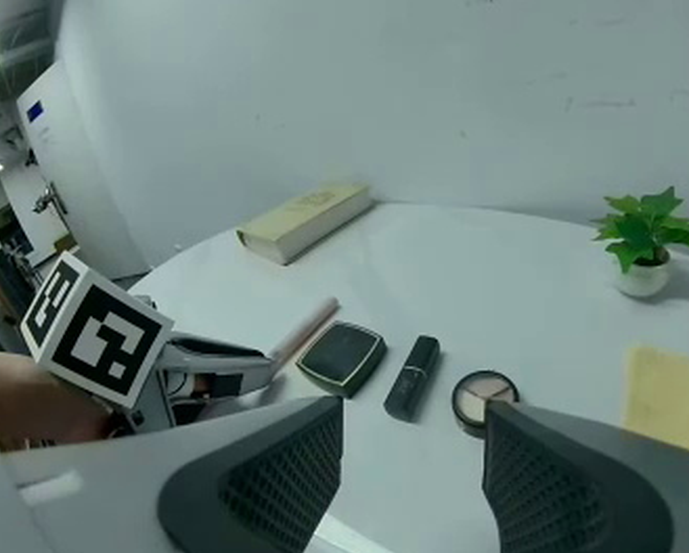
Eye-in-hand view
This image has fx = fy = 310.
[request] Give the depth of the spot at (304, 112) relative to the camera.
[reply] Approx. 62 cm.
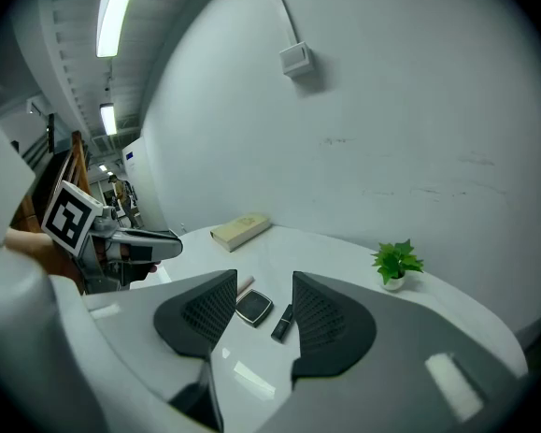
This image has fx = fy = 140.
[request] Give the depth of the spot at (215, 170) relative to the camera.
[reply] Approx. 77 cm.
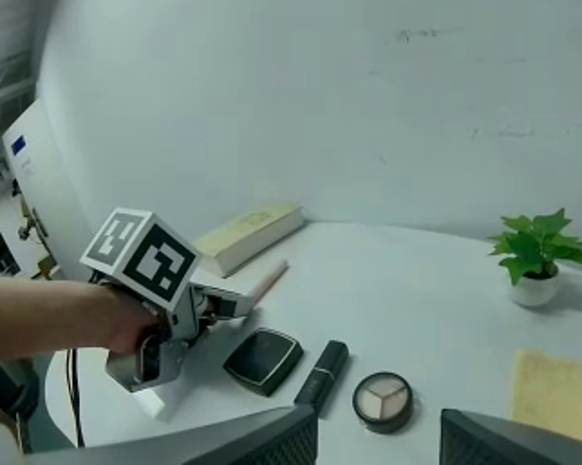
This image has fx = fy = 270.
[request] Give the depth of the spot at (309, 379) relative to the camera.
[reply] Approx. 22 cm.
